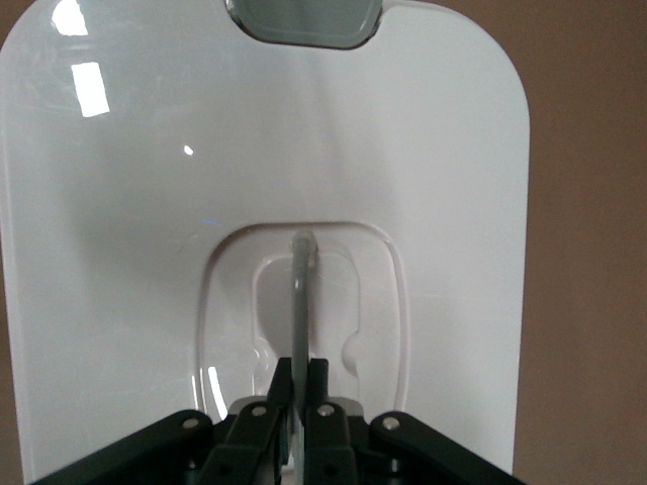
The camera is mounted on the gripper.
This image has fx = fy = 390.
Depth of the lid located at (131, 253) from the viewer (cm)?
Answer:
~16.3 cm
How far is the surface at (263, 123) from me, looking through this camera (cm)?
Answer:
~16.7 cm
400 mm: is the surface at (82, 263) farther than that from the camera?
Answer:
no
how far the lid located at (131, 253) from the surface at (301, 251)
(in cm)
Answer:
~7.1 cm
